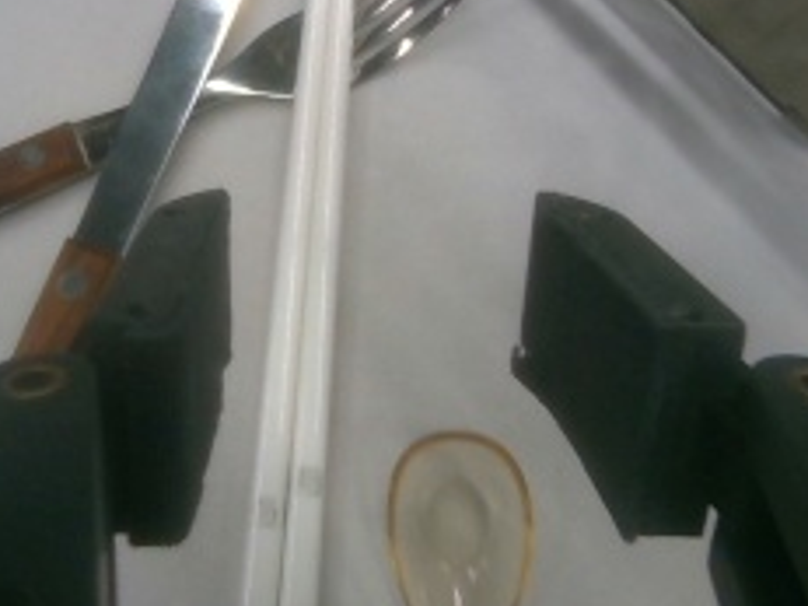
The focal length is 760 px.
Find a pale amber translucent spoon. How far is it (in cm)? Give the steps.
Location: (459, 520)
Endpoints: (390, 523), (533, 523)
Span in pixels = 533 - 390 = 143 px
Real span: about 2.8 cm
Depth = focal length * real span / span in pixels = 760 * 2.8 / 143 = 14.9 cm
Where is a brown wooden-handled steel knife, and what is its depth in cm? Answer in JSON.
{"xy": [155, 127], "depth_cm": 17.6}
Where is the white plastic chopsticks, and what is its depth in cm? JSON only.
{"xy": [313, 215], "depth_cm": 17.4}
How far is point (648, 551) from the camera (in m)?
0.148
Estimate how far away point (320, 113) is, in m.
0.180
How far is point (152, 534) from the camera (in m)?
0.074
